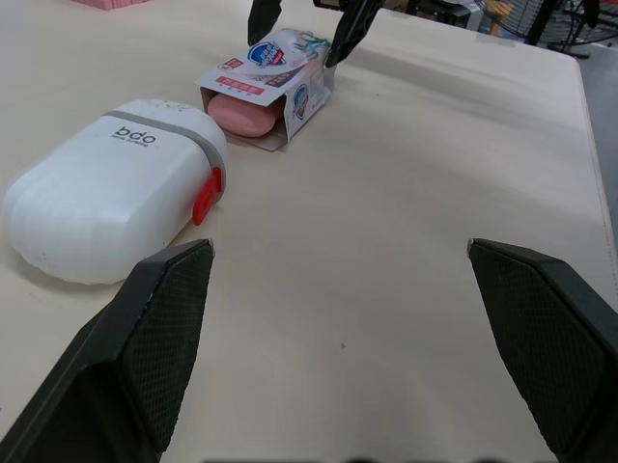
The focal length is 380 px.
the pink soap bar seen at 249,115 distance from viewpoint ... 245 millimetres
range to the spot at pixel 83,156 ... 159 millimetres
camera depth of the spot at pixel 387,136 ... 287 millimetres
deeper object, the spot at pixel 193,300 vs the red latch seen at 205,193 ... the red latch seen at 205,193
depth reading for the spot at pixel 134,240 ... 149 millimetres
